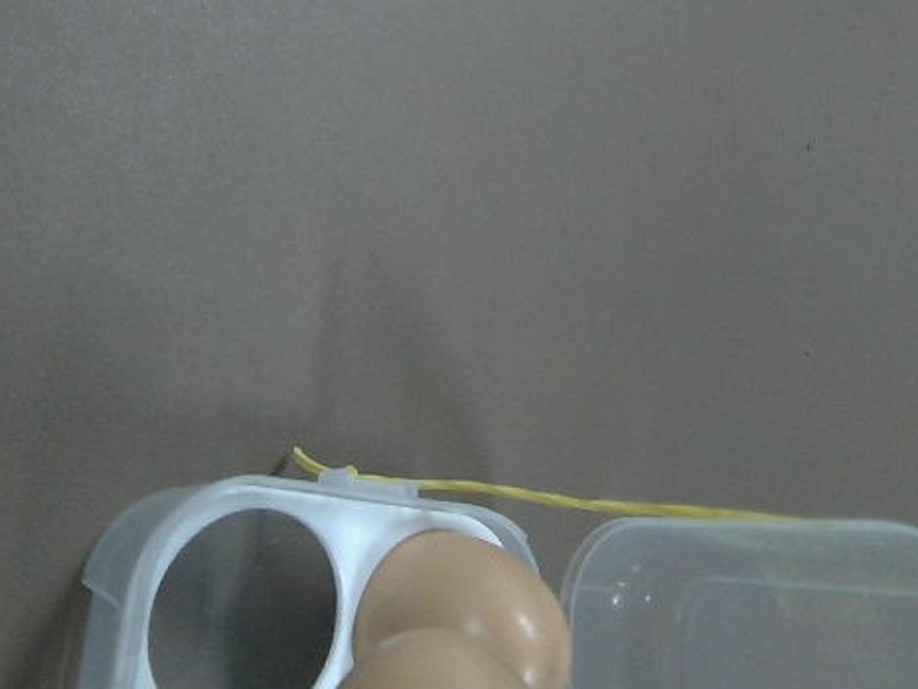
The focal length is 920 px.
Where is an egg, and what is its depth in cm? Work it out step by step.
Location: (460, 583)
Edges: (366, 585), (568, 640)
Apparent size = √((568 − 366)² + (640 − 585)²) = 209 px
Physical size ≈ 4.2 cm
Depth = focal length × physical size ÷ apparent size = 920 × 4.2 ÷ 209 = 18.5 cm
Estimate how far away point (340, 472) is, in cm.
21.5
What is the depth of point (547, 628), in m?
0.182
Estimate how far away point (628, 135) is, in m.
0.336
